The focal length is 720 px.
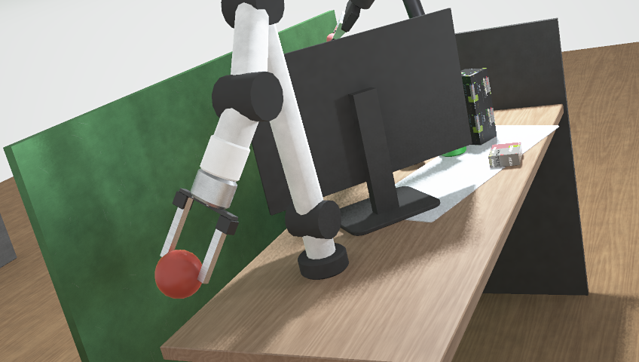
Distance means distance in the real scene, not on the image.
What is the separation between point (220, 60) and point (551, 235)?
1.21 metres

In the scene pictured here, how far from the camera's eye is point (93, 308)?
1337 mm

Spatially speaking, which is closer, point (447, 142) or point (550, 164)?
point (447, 142)

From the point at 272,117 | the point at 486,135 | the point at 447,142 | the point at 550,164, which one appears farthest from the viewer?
the point at 550,164

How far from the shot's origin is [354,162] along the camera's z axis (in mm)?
1545

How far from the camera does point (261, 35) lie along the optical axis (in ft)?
3.72

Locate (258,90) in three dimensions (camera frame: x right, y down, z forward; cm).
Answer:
(-8.8, -13.2, 103.8)

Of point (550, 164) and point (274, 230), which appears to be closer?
point (274, 230)

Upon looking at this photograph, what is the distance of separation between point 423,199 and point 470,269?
355 mm

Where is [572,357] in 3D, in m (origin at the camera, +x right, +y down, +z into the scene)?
(0.712, 0.495, 2.017)

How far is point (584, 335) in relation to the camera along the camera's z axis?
2.10 m

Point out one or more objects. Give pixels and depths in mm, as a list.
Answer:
- box (478, 105): 1879 mm
- monitor (373, 117): 1511 mm

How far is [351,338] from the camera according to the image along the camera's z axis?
1124 mm

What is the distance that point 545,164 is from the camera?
2.20 meters

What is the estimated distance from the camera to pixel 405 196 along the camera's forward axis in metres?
1.63

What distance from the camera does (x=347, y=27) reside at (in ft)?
6.41

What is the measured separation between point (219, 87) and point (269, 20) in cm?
18.9

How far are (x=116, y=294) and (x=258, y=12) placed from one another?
0.62m
